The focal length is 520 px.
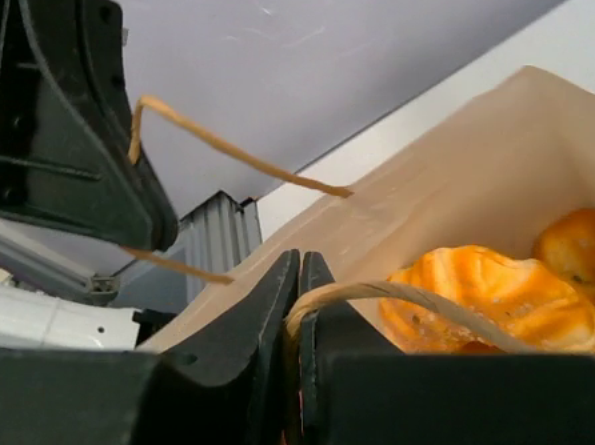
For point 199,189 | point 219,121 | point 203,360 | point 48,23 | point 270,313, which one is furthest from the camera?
point 199,189

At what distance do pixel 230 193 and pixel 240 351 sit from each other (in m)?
0.81

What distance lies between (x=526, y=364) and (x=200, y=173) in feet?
2.73

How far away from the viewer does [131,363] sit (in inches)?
1.37

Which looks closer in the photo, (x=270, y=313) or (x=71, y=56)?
(x=270, y=313)

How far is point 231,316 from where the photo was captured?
9.7 cm

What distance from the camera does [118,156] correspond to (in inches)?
8.19

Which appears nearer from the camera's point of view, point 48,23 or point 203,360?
point 203,360

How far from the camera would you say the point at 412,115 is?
717 mm

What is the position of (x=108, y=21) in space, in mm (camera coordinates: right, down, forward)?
(-86, -92, 238)

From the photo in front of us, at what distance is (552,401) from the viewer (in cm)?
3.2

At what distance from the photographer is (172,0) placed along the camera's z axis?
635 mm

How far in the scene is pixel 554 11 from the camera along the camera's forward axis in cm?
65.5

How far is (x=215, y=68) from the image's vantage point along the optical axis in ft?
2.33

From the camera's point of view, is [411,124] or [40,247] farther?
[40,247]

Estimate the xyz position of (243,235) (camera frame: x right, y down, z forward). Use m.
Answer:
(-0.084, 0.019, 0.826)

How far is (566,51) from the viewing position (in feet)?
2.01

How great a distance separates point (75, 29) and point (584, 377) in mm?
239

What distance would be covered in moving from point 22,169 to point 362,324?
18.6 centimetres

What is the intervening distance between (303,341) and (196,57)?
2.193 ft

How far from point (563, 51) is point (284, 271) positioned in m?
0.63

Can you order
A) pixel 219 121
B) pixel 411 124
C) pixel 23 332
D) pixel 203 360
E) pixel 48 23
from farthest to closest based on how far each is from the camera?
pixel 219 121, pixel 411 124, pixel 23 332, pixel 48 23, pixel 203 360

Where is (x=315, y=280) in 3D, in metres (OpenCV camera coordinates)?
(0.004, 0.013, 0.118)
